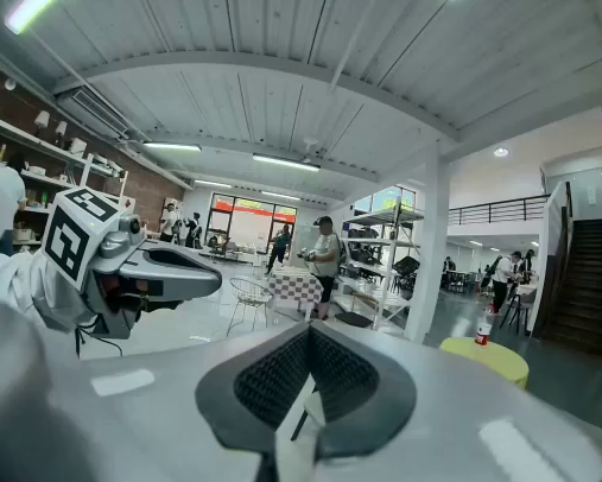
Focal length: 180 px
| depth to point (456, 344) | 0.8 metres |
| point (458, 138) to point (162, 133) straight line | 4.9 metres |
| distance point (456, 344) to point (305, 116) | 2.8 metres |
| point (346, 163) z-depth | 3.2 metres |
